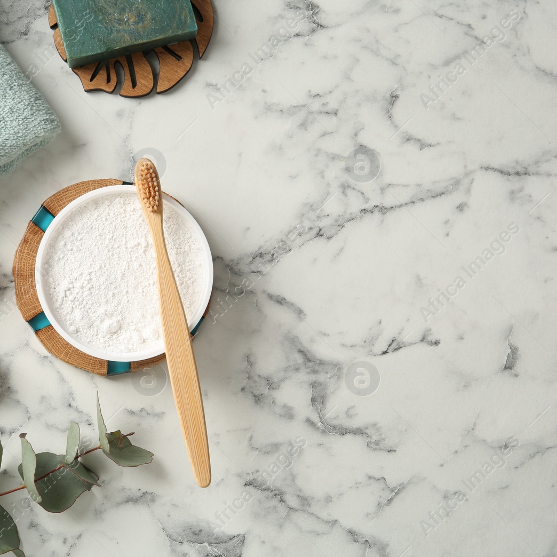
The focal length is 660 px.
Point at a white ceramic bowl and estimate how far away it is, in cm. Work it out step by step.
Location: (45, 284)
Opposite edges: (38, 296), (210, 249)
Size in pixels = √((210 - 38)² + (296 - 249)²) = 178 px
Actual size ≈ 10.1 cm
Depth = focal length · actual size / size in pixels = 660 · 10.1 / 178 = 37.4 cm
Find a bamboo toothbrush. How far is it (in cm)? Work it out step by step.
Location: (176, 329)
Opposite edges: (145, 158), (204, 485)
Size in pixels = √((204 - 145)² + (485 - 158)²) = 332 px
Actual size ≈ 18.2 cm
Depth = focal length · actual size / size in pixels = 660 · 18.2 / 332 = 36.2 cm
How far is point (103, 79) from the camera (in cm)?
40.5
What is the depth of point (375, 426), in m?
0.421
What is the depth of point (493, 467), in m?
0.424
